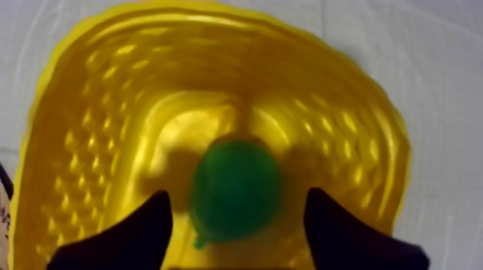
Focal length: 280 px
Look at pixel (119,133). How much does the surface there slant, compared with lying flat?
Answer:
71°.
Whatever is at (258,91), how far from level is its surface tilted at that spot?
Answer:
73°.
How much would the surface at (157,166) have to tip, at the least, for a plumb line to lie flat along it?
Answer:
86°.
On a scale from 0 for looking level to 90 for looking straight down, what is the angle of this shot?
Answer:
87°.
